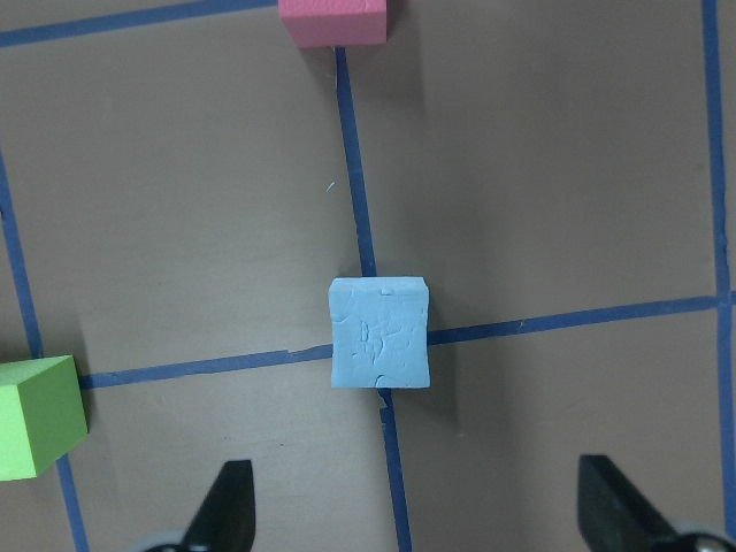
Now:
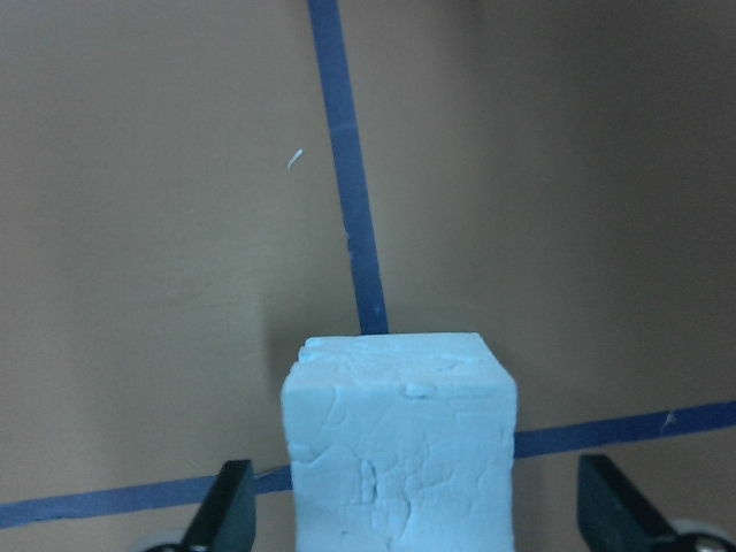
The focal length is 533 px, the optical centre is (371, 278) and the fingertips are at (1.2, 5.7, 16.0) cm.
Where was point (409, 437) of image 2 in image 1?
[383, 312]
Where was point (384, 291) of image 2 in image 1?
[374, 254]
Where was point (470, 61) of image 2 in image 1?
[420, 140]
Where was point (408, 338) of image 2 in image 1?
[386, 278]
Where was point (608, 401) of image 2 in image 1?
[491, 314]
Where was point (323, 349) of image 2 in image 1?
[344, 280]
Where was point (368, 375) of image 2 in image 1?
[365, 287]
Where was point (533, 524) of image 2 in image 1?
[451, 376]
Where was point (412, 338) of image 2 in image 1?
[388, 278]
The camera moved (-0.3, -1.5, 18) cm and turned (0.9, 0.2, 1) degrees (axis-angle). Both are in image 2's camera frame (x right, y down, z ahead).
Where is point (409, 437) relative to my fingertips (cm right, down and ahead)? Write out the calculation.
Match in image 1: (383, 312)
Lens distortion: small
Without the rotation = (383, 312) rotated by (-0.9, -0.2, -1) degrees = (382, 320)
Parallax in y = 320 - 437 = -117 px
Pixels from centre = 320 - 278 = 42 px
Depth = (focal length · move down - pixels from centre · move ahead) / parallax = (533 · (-1.5) - 42 · 18) / (-117) = (-799.5 - 756) / (-117) = -1555.5 / (-117) = 13.3 cm
Right of the camera = (x - centre x) · depth / focal length = (409 - 371) · 13.3 / 533 = 0.9 cm
Down from the camera = (y - centre y) · depth / focal length = (437 - 278) · 13.3 / 533 = 4.0 cm
From the fingertips = (right, down, depth) - fingertips = (0.9, 4.0, 13.3) - (1.2, 5.7, 16.0) = (-0.3, -1.7, -2.7) cm
Is that point where the fingertips would close? no
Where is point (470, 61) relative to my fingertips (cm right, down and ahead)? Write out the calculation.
Match in image 1: (420, 140)
Lens distortion: small
Without the rotation = (420, 140) rotated by (-0.9, -0.2, -1) degrees = (416, 148)
Parallax in y = 148 - 61 = 87 px
Pixels from centre = 148 - 278 = -130 px
Depth = (focal length · move down - pixels from centre · move ahead) / parallax = (533 · (-1.5) - (-130) · 18) / 87 = (-799.5 - (-2340)) / 87 = 1540.5 / 87 = 17.7 cm
Right of the camera = (x - centre x) · depth / focal length = (470 - 371) · 17.7 / 533 = 3.3 cm
Down from the camera = (y - centre y) · depth / focal length = (61 - 278) · 17.7 / 533 = -7.2 cm
From the fingertips = (right, down, depth) - fingertips = (3.3, -7.2, 17.7) - (1.2, 5.7, 16.0) = (2.1, -12.9, 1.7) cm
Is that point where the fingertips would close? no
